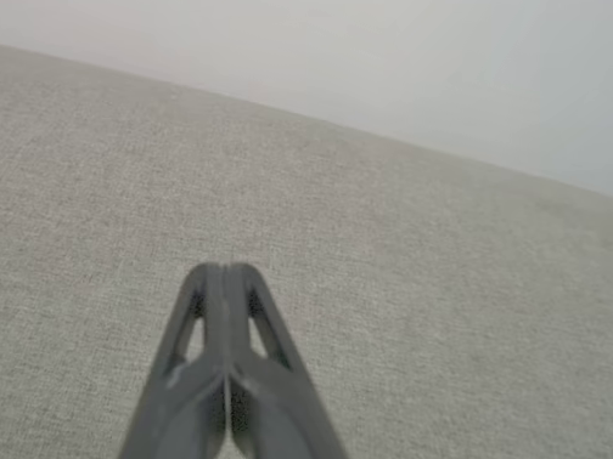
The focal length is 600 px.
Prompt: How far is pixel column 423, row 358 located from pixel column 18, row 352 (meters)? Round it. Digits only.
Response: 0.18

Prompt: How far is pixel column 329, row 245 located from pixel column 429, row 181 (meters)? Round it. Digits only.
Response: 0.14

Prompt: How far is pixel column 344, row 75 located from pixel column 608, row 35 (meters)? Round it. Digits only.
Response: 0.28

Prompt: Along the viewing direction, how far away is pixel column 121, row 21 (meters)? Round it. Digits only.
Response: 0.63

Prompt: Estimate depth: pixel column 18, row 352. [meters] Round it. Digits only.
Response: 0.23

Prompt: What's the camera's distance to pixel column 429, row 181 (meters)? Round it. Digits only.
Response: 0.45

